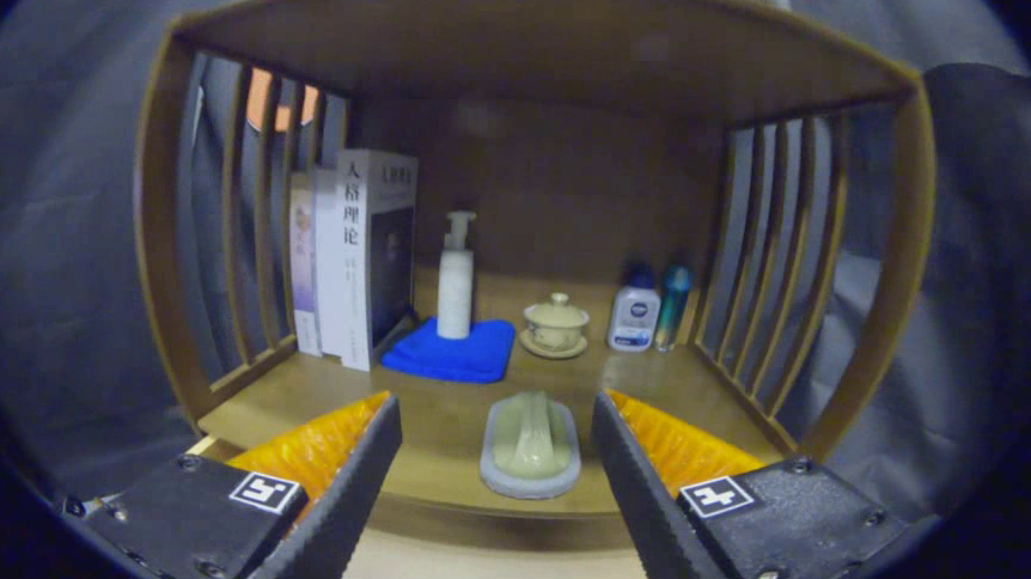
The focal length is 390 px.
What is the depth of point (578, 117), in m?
0.489
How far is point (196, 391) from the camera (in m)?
0.241
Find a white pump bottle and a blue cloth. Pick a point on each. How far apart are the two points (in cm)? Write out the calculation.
White pump bottle: pixel (456, 264), depth ≈ 49.4 cm
Blue cloth: pixel (467, 360), depth ≈ 41.9 cm
Gap across the image ≈ 12.2 cm
Depth gap = 49.4 - 41.9 = 7.5 cm
Straight-line distance = sqrt(gap across the image^2 + depth gap^2) = sqrt(12.2^2 + 7.5^2) = 14.3 cm
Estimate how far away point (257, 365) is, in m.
0.342
